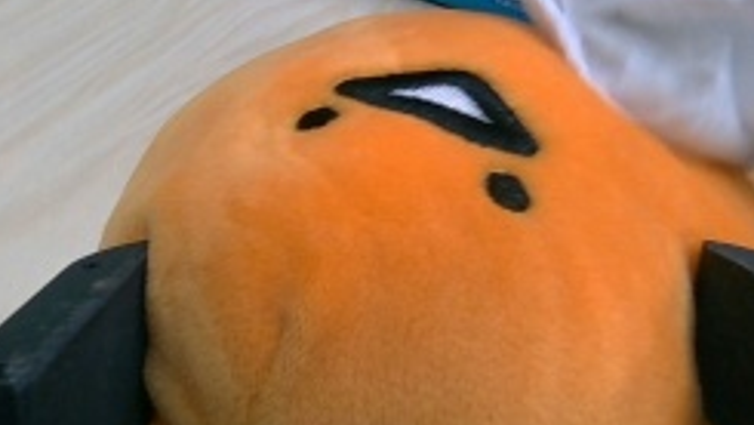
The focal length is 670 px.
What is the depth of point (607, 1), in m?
0.103
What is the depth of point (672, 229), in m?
0.089
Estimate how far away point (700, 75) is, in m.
0.102
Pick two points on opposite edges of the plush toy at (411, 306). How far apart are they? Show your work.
Physical size ≈ 6.9 cm
Opposite edges: (149, 306), (690, 306)
Apparent size = 690 − 149 = 541 px
